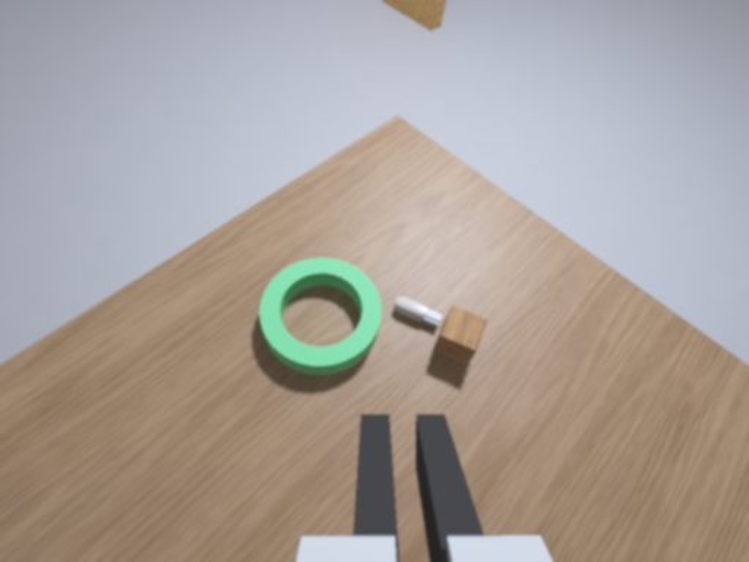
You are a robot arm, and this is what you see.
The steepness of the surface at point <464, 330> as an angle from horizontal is 0 degrees.
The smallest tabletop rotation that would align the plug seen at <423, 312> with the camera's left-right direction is 24 degrees.
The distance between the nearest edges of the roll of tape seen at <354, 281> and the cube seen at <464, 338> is 5.4cm.
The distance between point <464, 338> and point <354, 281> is 11.6cm.
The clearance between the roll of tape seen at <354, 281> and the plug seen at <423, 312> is 1.5cm.
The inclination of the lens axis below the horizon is 59 degrees.
